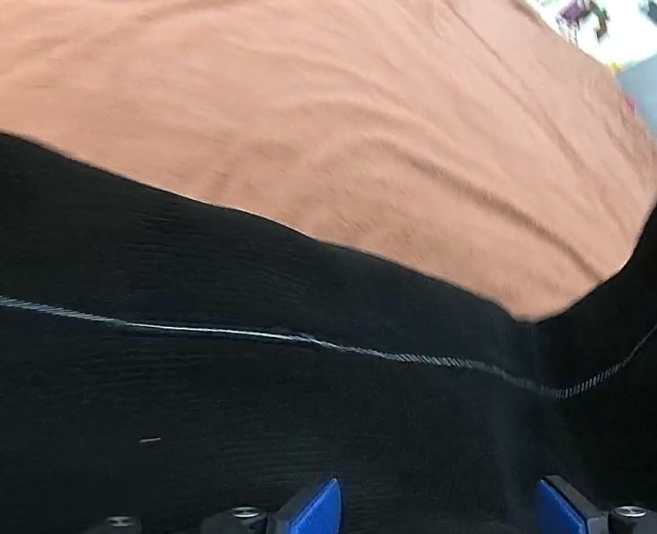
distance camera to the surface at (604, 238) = 58.0 cm
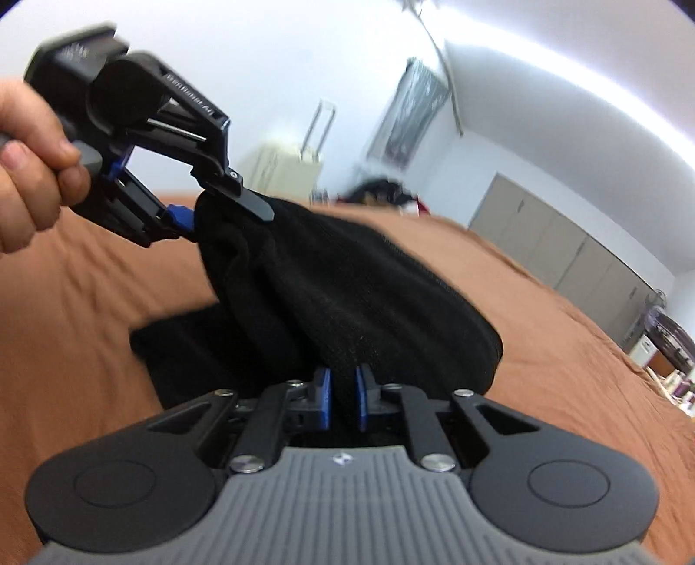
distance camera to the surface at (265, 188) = 169.4 cm
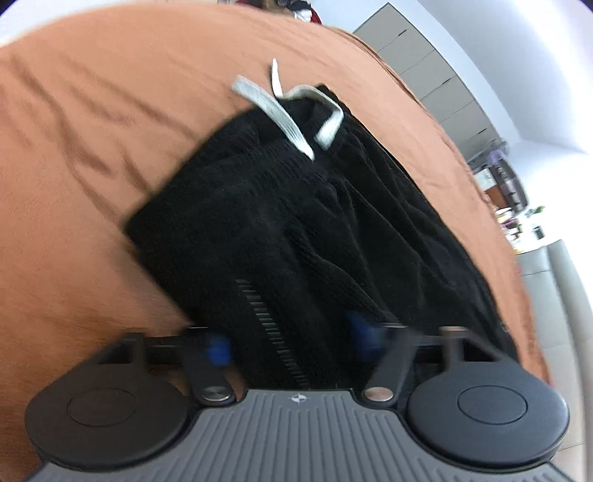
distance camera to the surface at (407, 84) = 288.0 cm
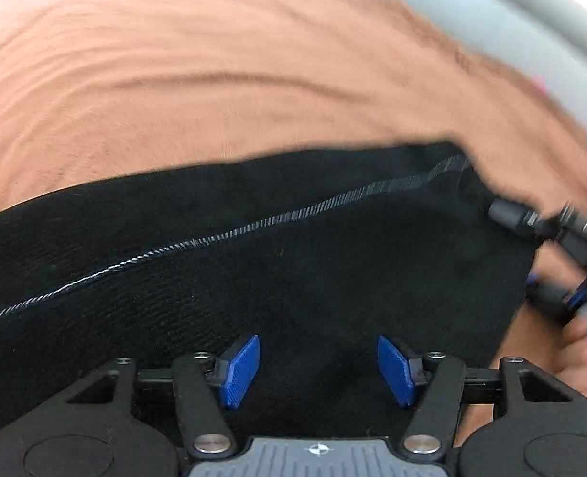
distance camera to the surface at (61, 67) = 26.0 cm
